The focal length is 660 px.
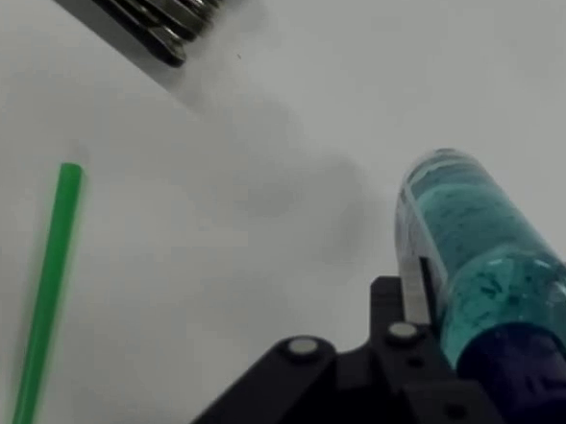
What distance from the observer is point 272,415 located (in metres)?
0.10

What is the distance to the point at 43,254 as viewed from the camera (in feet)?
0.93

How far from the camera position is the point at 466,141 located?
267mm

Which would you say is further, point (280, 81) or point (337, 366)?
point (280, 81)

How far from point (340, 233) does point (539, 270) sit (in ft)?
0.48

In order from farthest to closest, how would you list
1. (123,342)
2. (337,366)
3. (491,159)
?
(123,342) > (491,159) > (337,366)

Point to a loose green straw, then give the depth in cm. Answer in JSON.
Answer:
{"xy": [36, 345], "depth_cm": 29.9}

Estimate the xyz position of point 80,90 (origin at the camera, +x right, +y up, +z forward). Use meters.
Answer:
(-0.075, 0.045, 0.258)

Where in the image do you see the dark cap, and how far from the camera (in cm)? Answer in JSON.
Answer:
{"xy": [530, 378], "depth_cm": 12.3}

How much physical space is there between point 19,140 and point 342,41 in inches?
5.10

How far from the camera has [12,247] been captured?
0.928 feet

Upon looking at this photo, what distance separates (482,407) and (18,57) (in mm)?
219

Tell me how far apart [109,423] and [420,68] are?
21.8 centimetres

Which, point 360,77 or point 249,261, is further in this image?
point 249,261

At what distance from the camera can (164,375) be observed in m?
0.31

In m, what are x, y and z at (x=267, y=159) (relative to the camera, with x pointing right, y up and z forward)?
(-0.006, 0.021, 0.269)

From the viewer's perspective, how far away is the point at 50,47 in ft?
0.83

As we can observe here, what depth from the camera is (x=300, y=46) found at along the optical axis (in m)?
0.25

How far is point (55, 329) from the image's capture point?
0.30 metres

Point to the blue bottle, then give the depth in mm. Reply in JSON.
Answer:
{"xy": [500, 278], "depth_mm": 139}
